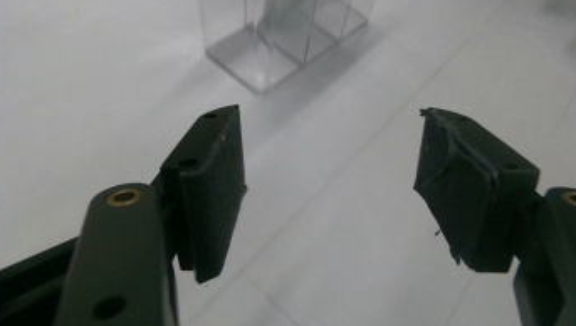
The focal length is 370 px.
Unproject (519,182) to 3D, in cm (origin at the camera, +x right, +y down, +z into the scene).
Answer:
(5.1, 0.4, 7.7)

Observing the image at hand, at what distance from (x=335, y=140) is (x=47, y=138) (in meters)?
0.167

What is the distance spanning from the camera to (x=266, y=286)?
0.180 meters

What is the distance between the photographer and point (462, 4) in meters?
0.324

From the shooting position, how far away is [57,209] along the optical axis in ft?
0.636

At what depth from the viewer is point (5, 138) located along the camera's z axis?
0.212 meters

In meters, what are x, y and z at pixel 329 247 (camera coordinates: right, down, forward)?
(0.022, 0.045, 0.191)

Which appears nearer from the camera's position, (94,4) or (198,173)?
(198,173)

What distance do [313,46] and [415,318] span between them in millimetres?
184

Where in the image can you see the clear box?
(288, 19)

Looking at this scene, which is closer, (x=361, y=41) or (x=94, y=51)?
(x=94, y=51)

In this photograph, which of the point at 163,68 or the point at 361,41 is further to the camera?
the point at 361,41

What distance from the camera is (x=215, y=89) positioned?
0.242 m

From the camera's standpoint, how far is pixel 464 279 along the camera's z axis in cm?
18.5

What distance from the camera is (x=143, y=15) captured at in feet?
0.901

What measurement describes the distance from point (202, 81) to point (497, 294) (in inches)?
8.48

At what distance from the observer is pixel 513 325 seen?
0.175m
